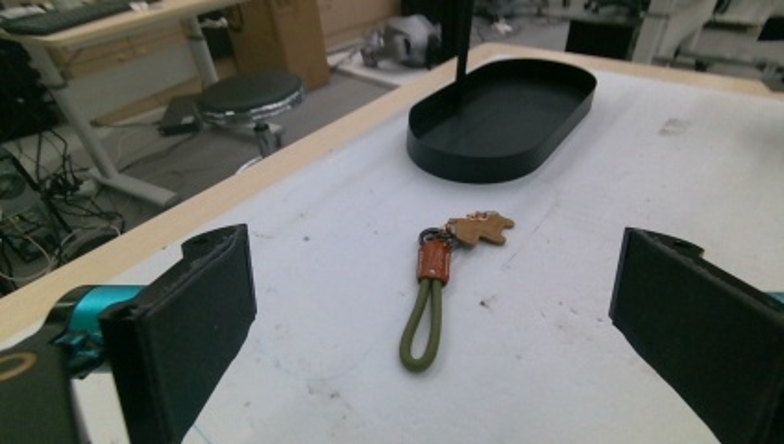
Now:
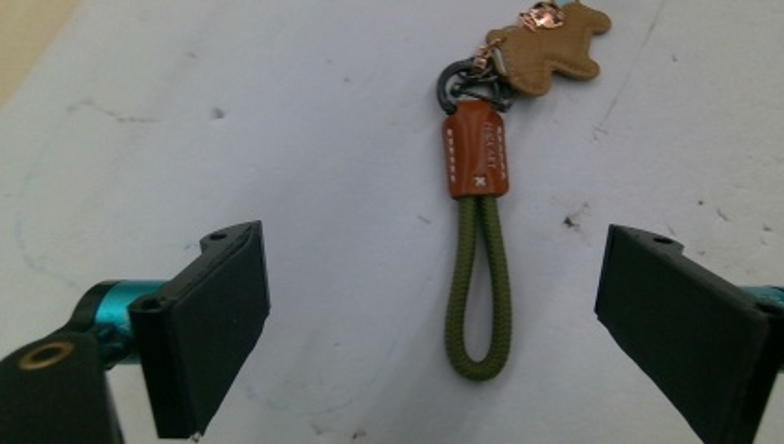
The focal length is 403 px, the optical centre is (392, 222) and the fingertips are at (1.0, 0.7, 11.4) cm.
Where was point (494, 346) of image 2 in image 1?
[427, 350]
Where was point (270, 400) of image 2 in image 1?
[287, 369]
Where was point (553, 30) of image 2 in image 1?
[482, 221]
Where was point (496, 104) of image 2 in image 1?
[448, 245]
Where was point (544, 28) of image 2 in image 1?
[477, 220]
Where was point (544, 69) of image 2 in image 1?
[475, 234]
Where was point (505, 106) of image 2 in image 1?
[453, 247]
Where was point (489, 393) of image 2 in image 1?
[421, 383]
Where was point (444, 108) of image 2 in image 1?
[420, 243]
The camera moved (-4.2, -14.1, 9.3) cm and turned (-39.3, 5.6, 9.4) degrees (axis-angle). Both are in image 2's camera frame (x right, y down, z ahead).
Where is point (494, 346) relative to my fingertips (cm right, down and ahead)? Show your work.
In image 1: (427, 350)
Lens distortion: small
With the camera's turn undone = (427, 350) rotated by (39.3, -5.6, -9.4) degrees = (383, 59)
Shift in y = 59 − 346 = -287 px
Pixels from centre = 59 − 222 = -163 px
Depth = (focal length × move down − pixels from centre × move ahead) / shift = (403 × (-14.1) − (-163) × 9.3) / (-287) = (-5682.3 − (-1515.9)) / (-287) = -4166.4 / (-287) = 14.5 cm
Right of the camera = (x − centre x) × depth / focal length = (494 − 392) × 14.5 / 403 = 3.7 cm
Down from the camera = (y − centre y) × depth / focal length = (346 − 222) × 14.5 / 403 = 4.5 cm
Offset = (right, down, depth) − fingertips = (3.7, 4.5, 14.5) − (1.0, 0.7, 11.4) = (2.7, 3.8, 3.1) cm
Between the fingers? no
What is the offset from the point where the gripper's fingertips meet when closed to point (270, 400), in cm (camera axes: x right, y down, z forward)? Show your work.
In image 1: (287, 369)
Lens distortion: small
With the camera's turn undone = (287, 369) rotated by (39.3, -5.6, -9.4) degrees = (247, 102)
Shift in y = 102 − 400 = -298 px
Pixels from centre = 102 − 222 = -120 px
Depth = (focal length × move down − pixels from centre × move ahead) / shift = (403 × (-14.1) − (-120) × 9.3) / (-298) = (-5682.3 − (-1116)) / (-298) = -4566.3 / (-298) = 15.3 cm
Right of the camera = (x − centre x) × depth / focal length = (270 − 392) × 15.3 / 403 = -4.6 cm
Down from the camera = (y − centre y) × depth / focal length = (400 − 222) × 15.3 / 403 = 6.8 cm
Offset = (right, down, depth) − fingertips = (-4.6, 6.8, 15.3) − (1.0, 0.7, 11.4) = (-5.6, 6.1, 3.9) cm
Between the fingers? no
